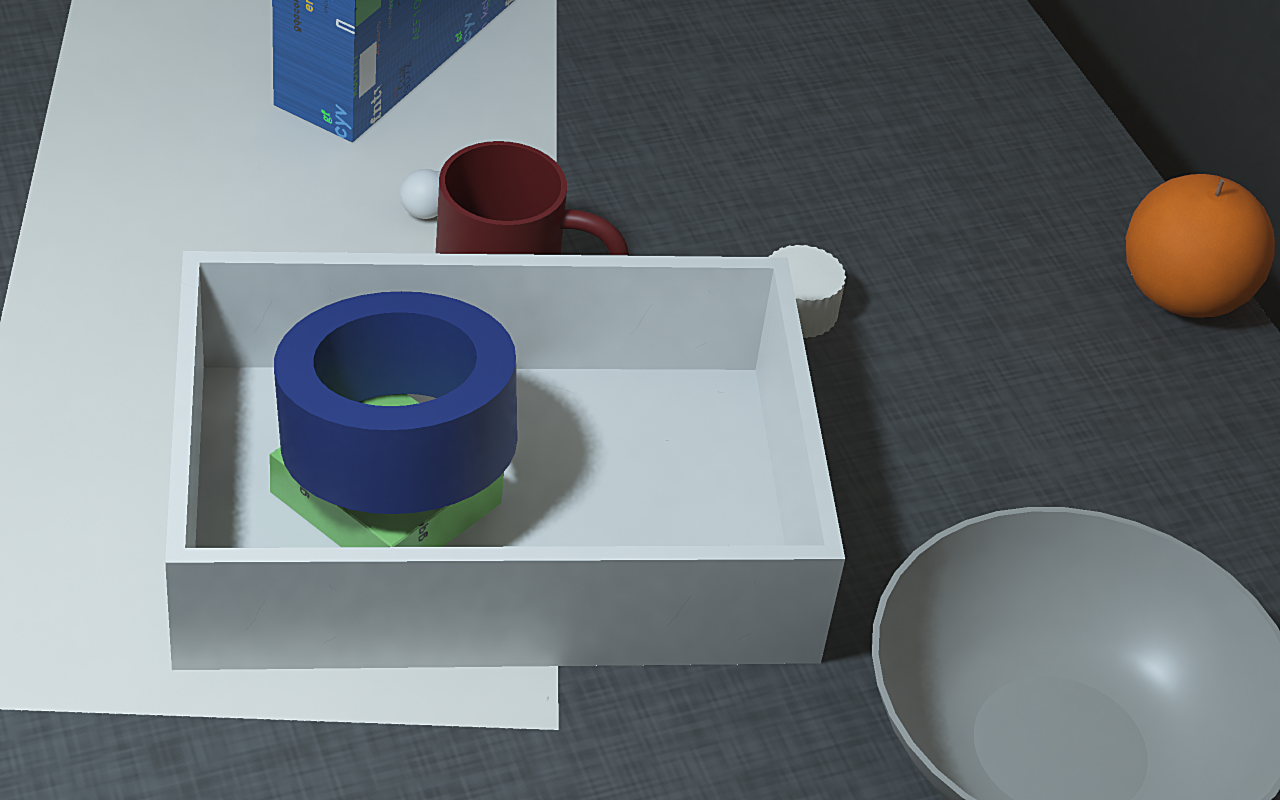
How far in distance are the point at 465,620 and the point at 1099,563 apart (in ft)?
0.99

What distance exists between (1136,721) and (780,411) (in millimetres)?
228

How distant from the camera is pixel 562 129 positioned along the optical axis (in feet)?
4.70

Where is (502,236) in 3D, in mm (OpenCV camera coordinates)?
(-69, -82, 1255)

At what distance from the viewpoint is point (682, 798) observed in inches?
43.83

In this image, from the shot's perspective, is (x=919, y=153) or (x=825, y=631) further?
(x=919, y=153)

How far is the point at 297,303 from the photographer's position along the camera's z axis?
124.2cm

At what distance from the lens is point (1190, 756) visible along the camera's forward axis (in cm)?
114.3

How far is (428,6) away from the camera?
1.41m

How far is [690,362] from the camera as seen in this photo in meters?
1.30

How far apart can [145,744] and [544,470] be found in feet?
0.81

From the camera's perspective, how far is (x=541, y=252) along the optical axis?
1.27 meters

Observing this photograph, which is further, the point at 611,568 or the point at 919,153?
the point at 919,153

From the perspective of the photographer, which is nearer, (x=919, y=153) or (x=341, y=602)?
(x=341, y=602)

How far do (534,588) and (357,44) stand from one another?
1.257ft

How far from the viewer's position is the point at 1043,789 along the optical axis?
1.13 m

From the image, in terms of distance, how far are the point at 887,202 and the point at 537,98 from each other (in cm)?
21.2

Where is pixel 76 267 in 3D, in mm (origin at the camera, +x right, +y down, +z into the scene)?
(-296, -70, 1314)

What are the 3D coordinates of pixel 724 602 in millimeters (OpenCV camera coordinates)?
(38, 92, 1136)

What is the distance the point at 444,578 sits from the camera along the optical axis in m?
1.11

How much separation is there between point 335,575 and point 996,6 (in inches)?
26.09
